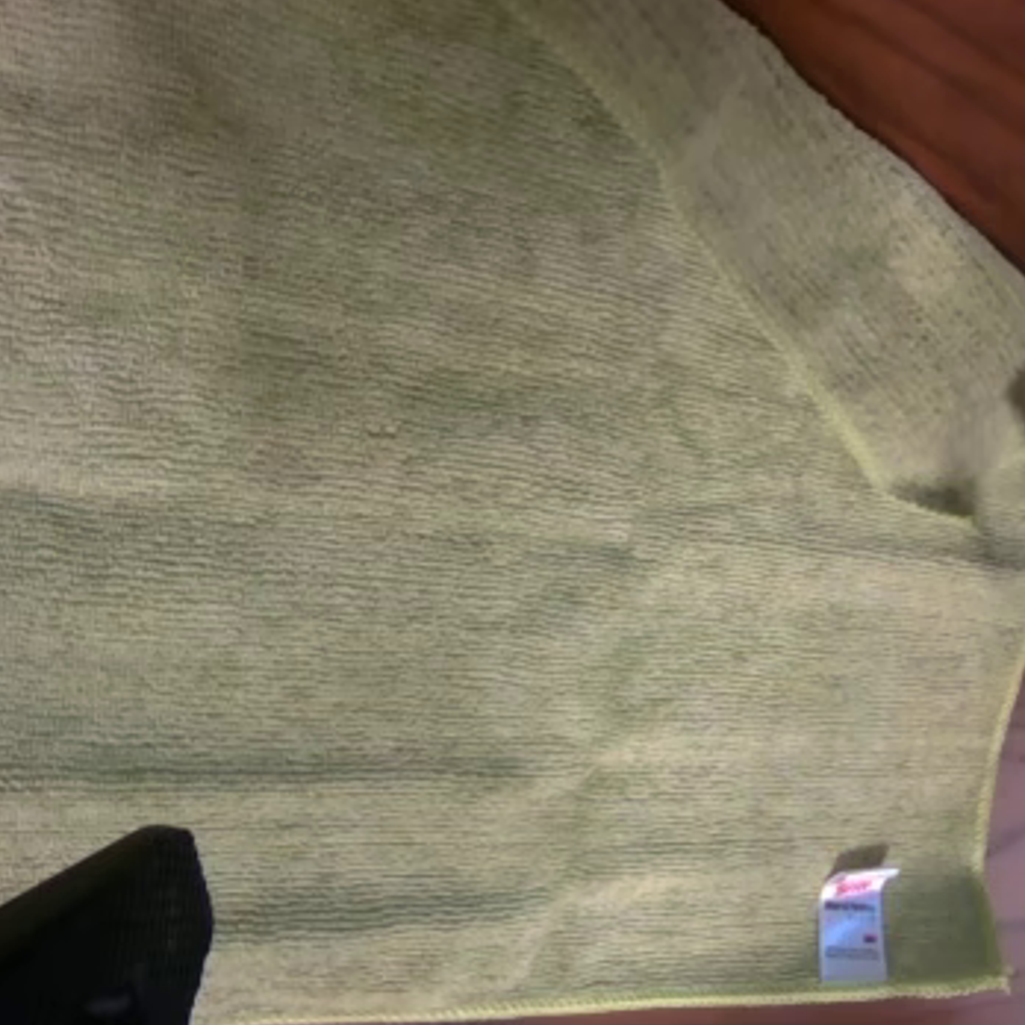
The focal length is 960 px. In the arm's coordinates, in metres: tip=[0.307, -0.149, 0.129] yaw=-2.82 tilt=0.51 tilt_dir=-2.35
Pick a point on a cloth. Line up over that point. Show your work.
Cloth: at (463, 522)
Going straight down, the gripper lands at: (347, 548)
Offset right in the image ≈ 0.028 m
Offset up in the image ≈ 0.003 m
Image right, in the arm's axes = (cos(yaw), sin(yaw)) = (cos(-2.82), sin(-2.82)) = (-0.949, -0.316)
Image up, in the arm's axes = (-sin(yaw), cos(yaw)) = (0.316, -0.949)
Move = offset right × image right + offset up × image up = 0.028 × (-0.949, -0.316) + 0.003 × (0.316, -0.949) = (-0.026, -0.012) m
Target = tip + move = (0.307, -0.149) + (-0.026, -0.012) = (0.281, -0.161) m
Distance to move = √((-0.026)² + (-0.012)²) = 0.029 m
Lined up to begin with (within 0.02 m)? 0.029 ≥ 0.02, so no
